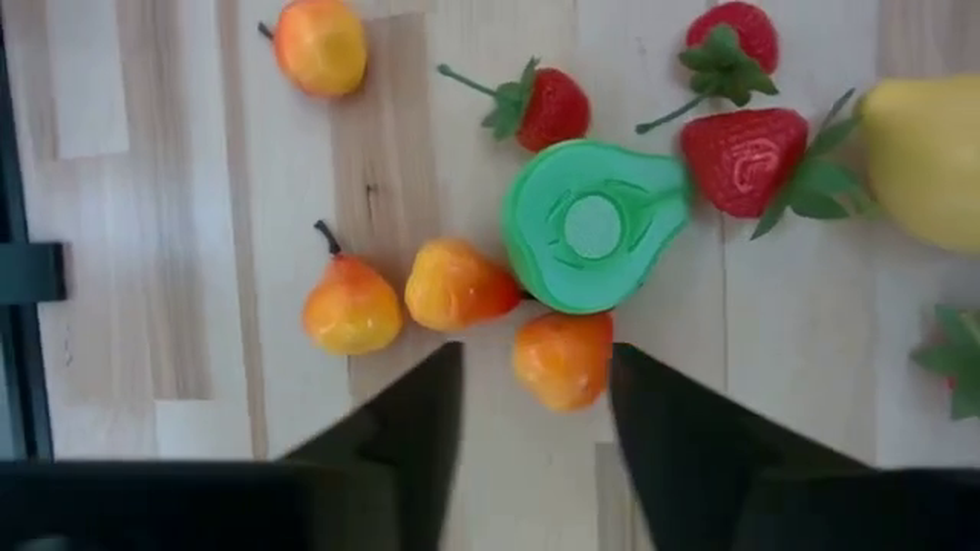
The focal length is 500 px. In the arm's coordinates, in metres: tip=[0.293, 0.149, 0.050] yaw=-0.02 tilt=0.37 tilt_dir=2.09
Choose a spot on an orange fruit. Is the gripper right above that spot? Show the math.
Orange fruit: pixel (562, 357)
Where the gripper would land: (552, 334)
Gap right in the image: about 0.003 m
Gap up in the image: about -0.007 m
Image right, in the arm's axes = (cos(yaw), sin(yaw)) = (cos(-0.02), sin(-0.02)) = (1.000, -0.020)
Image up, in the arm's axes = (-sin(yaw), cos(yaw)) = (0.020, 1.000)
Move = gap right * image right + gap up * image up = 0.003 * (1.000, -0.020) + (-0.007) * (0.020, 1.000) = (0.003, -0.007) m
Target = tip + move = (0.293, 0.149) + (0.003, -0.007) = (0.296, 0.142) m
Distance to move = sqrt(0.003^2 + (-0.007)^2) = 0.008 m
Lined up (within 0.02 m)? 0.008 < 0.02, so yes
